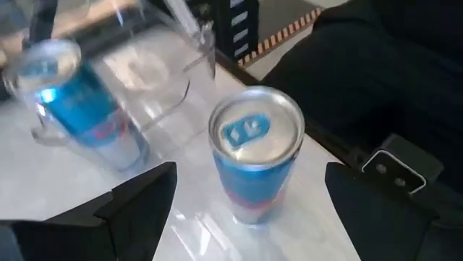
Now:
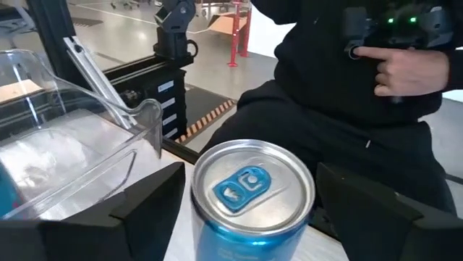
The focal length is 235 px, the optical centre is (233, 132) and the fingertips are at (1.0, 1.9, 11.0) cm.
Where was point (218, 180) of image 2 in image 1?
[228, 122]
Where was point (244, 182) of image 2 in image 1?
[247, 125]
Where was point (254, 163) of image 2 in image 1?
[259, 111]
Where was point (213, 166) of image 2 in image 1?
[228, 109]
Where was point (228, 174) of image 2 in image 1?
[236, 118]
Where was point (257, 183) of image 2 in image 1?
[256, 127]
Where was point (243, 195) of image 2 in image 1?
[245, 137]
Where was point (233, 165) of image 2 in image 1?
[242, 111]
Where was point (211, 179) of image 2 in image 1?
[224, 120]
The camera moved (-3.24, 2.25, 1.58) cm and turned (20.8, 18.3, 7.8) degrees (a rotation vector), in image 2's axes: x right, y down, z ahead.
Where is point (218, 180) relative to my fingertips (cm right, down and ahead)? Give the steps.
In image 1: (228, 122)
Lens distortion: small
With the camera's turn undone = (228, 122) rotated by (-20.8, -18.3, -7.8) degrees = (151, 219)
Parallax in x = 151 - 218 = -67 px
Pixels from centre = 151 - 233 = -82 px
Depth = (focal length * move right - pixels from centre * move ahead) / parallax = (235 * (-3.24) - (-82) * 1.58) / (-67) = (-761.4 - (-129.56)) / (-67) = -631.84 / (-67) = 9.4 cm
Right of the camera = (x - centre x) * depth / focal length = (218 - 233) * 9.4 / 235 = -0.6 cm
Down from the camera = (y - centre y) * depth / focal length = (180 - 132) * 9.4 / 235 = 1.9 cm
Offset = (right, down, depth) - fingertips = (-0.6, 1.9, 9.4) - (1.0, 1.9, 11.0) = (-1.6, 0.0, -1.6) cm
If I closed now, would that point be between the fingertips? yes
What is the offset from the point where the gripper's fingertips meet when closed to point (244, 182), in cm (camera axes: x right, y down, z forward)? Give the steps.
In image 1: (247, 125)
Lens distortion: small
With the camera's turn undone = (247, 125) rotated by (-20.8, -18.3, -7.8) degrees = (174, 219)
Parallax in x = 174 - 244 = -70 px
Pixels from centre = 174 - 233 = -59 px
Depth = (focal length * move right - pixels from centre * move ahead) / parallax = (235 * (-3.24) - (-59) * 1.58) / (-70) = (-761.4 - (-93.22)) / (-70) = -668.18 / (-70) = 9.5 cm
Right of the camera = (x - centre x) * depth / focal length = (244 - 233) * 9.5 / 235 = 0.4 cm
Down from the camera = (y - centre y) * depth / focal length = (182 - 132) * 9.5 / 235 = 2.0 cm
Offset = (right, down, depth) - fingertips = (0.4, 2.0, 9.5) - (1.0, 1.9, 11.0) = (-0.6, 0.1, -1.5) cm
If I closed now, would that point be between the fingertips? yes
